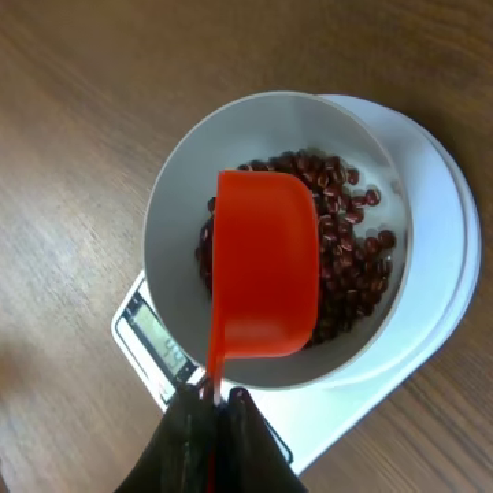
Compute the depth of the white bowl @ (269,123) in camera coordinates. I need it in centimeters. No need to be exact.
20 cm, roughly.
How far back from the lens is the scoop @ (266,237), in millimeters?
Close to 105 mm.
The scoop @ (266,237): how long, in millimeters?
Estimated 47 mm.
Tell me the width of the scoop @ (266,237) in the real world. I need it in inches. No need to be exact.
I'd estimate 1 in.
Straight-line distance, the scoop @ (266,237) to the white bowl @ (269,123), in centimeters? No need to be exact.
Straight line: 11 cm.
